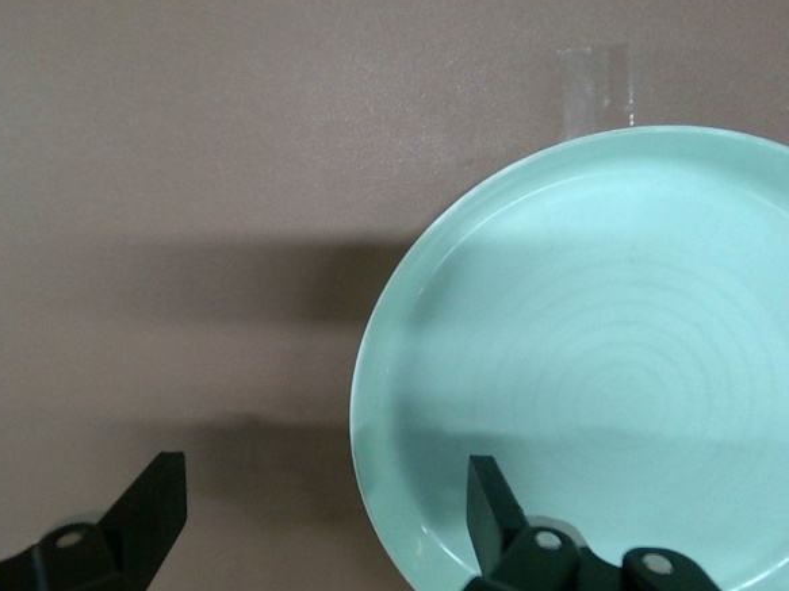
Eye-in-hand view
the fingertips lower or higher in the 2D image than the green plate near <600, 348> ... Lower.
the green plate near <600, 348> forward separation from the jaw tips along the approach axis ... 9mm.
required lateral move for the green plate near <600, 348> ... Right.
